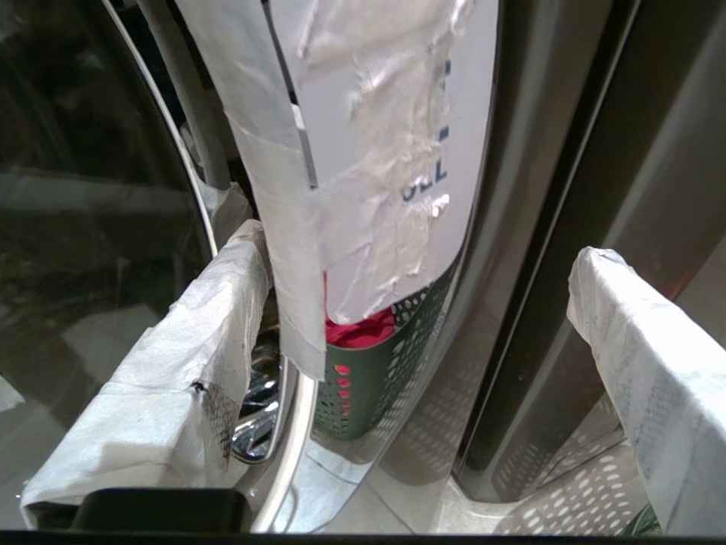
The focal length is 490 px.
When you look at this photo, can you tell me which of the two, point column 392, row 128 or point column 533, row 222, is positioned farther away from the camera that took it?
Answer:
point column 533, row 222
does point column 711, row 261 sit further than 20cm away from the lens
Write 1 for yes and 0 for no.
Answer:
1
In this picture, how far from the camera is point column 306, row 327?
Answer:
11.0cm
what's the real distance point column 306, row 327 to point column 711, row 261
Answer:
25.6cm
